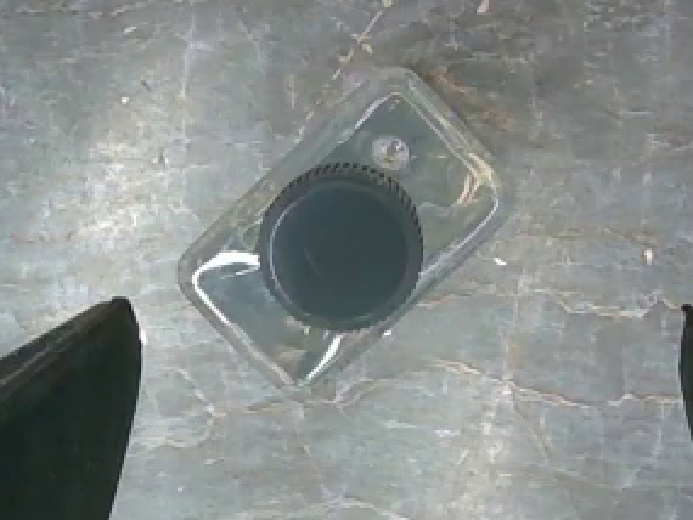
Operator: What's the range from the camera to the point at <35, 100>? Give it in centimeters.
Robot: roughly 38.1 centimeters
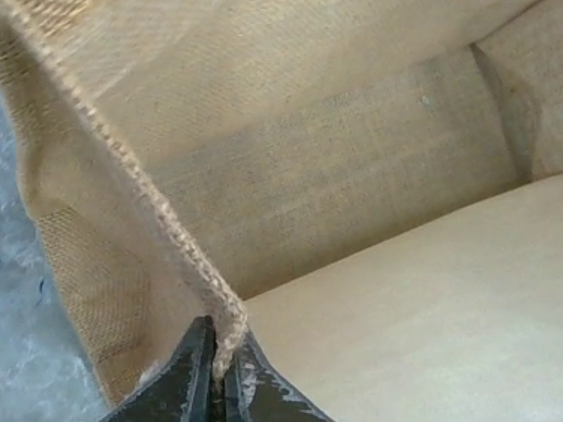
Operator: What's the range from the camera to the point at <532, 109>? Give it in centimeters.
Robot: roughly 37.3 centimeters
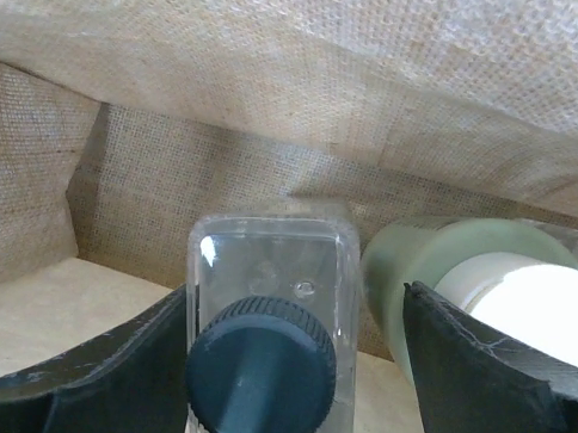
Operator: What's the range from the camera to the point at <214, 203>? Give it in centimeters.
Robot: roughly 28.7 centimeters
